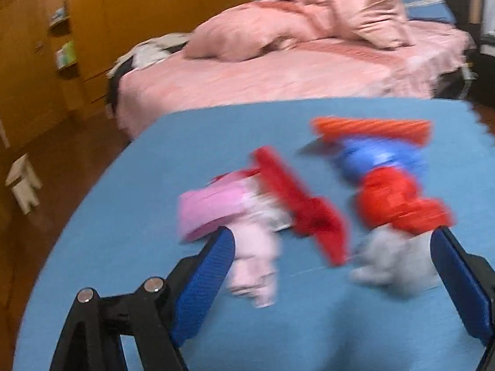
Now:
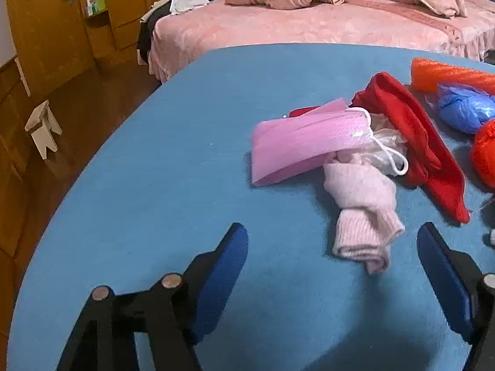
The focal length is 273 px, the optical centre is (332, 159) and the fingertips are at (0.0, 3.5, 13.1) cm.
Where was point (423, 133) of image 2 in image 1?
[294, 196]
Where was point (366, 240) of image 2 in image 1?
[244, 282]
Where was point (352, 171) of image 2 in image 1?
[240, 230]
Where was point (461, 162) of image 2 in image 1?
[350, 209]
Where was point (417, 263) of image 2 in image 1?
[294, 299]
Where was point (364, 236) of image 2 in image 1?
[244, 279]
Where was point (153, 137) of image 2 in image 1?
[111, 204]
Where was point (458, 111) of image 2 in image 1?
[355, 161]
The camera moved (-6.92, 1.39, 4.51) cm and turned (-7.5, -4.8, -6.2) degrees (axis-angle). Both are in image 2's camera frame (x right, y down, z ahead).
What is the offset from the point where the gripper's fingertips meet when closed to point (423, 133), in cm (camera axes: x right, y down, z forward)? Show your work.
Match in image 1: (294, 196)
Lens distortion: small
Corrected for the turn = (294, 196) rotated by (7.5, 4.8, 6.2) degrees = (316, 157)
Disparity in x = 316 − 423 = -107 px
Pixels from centre = 316 − 332 = -16 px
Depth = (focal length × move right − pixels from centre × move ahead) ÷ disparity = (273 × (-6.92) − (-16) × 4.51) ÷ (-107) = (-1889.16 − (-72.16)) ÷ (-107) = -1817 ÷ (-107) = 17.0 cm
Right of the camera ≈ 5.9 cm
Down from the camera ≈ -1.7 cm
Offset = (right, down, depth) − fingertips = (5.9, -1.7, 17.0) − (0.0, 3.5, 13.1) = (5.9, -5.2, 3.9) cm
Is that point where the fingertips would close? no
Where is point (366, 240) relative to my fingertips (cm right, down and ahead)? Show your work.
Match in image 1: (244, 282)
Lens distortion: too large to triangulate
Depth by eye ≈ 13.6 cm
Right of the camera ≈ 1.7 cm
Down from the camera ≈ 4.2 cm
Offset = (right, down, depth) − fingertips = (1.7, 4.2, 13.6) − (0.0, 3.5, 13.1) = (1.7, 0.7, 0.5) cm
Is that point where the fingertips would close? yes
